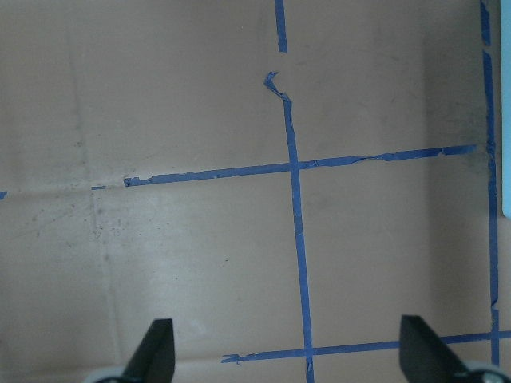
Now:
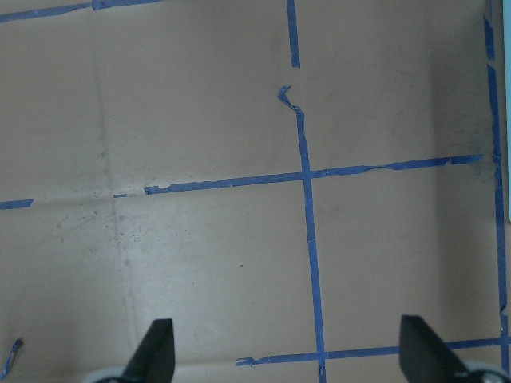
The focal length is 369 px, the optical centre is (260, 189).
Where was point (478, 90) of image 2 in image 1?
[473, 77]
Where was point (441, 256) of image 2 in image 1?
[432, 250]
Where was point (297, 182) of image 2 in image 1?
[284, 173]
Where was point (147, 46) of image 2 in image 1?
[125, 29]
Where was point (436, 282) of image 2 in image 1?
[427, 276]
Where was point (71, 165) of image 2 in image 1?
[46, 155]
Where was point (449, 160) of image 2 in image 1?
[442, 151]
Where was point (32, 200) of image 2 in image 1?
[5, 192]
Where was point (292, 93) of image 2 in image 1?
[279, 80]
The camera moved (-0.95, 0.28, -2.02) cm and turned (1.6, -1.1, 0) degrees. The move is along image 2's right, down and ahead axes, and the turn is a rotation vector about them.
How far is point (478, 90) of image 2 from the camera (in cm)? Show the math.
Match in image 1: (473, 77)
Lens distortion: small
With the camera's turn undone = (473, 77) rotated by (-1.6, 1.1, 0) degrees = (481, 87)
Disparity in x = 481 − 478 = 3 px, too small to triangulate
Depth by eye ≈ 45.4 cm
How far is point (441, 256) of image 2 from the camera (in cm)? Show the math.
Match in image 1: (432, 250)
Lens distortion: small
With the camera's turn undone = (432, 250) rotated by (-1.6, 1.1, 0) degrees = (442, 261)
Disparity in y = 261 − 256 = 5 px, too small to triangulate
Depth by eye ≈ 47.4 cm
